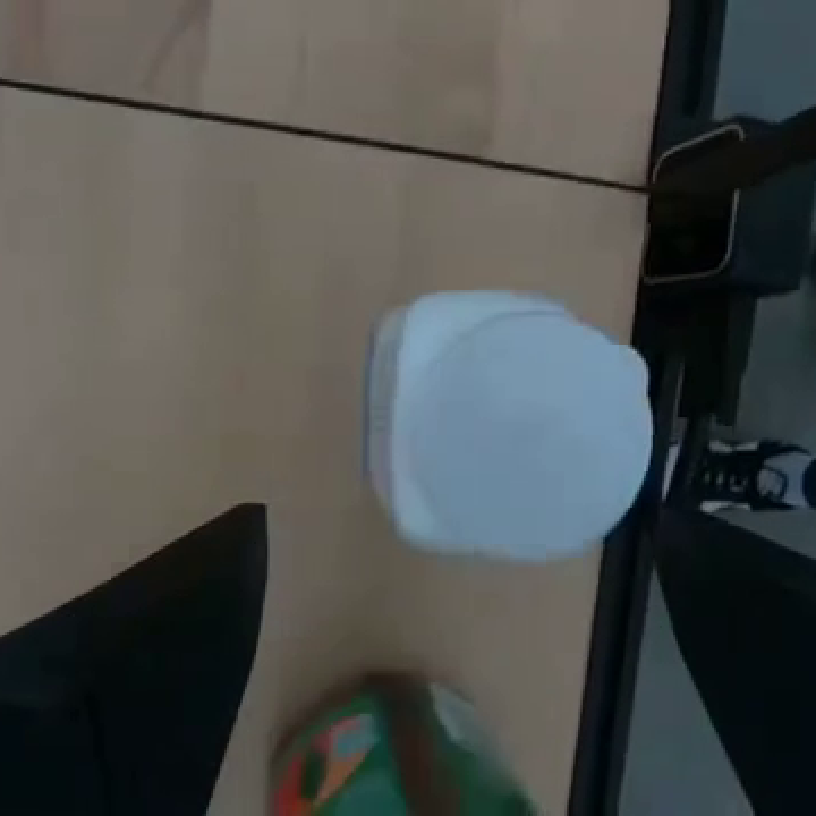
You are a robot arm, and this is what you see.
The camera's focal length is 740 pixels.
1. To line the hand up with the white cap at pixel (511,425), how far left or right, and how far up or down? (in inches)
0.2in to the right, then 0.6in up
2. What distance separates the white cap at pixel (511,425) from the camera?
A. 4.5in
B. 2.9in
A
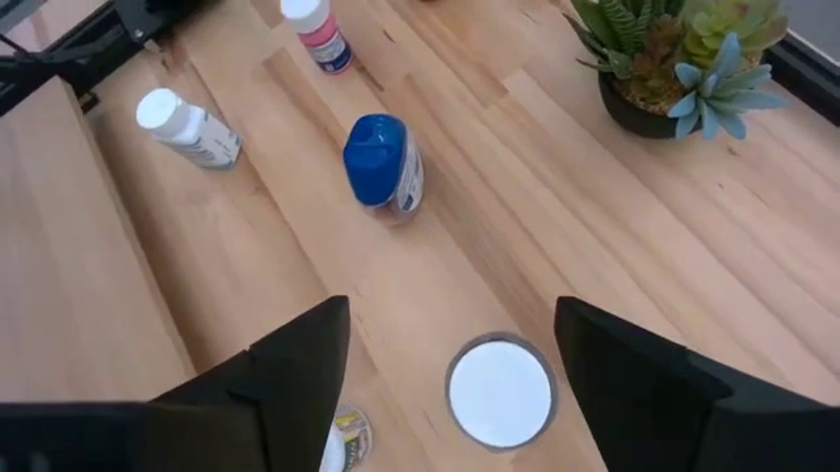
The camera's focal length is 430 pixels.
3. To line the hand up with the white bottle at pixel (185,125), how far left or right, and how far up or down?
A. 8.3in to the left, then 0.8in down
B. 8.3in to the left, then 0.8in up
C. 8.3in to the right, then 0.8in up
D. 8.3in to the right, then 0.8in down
B
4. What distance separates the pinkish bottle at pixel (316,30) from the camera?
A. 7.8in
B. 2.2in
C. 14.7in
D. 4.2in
C
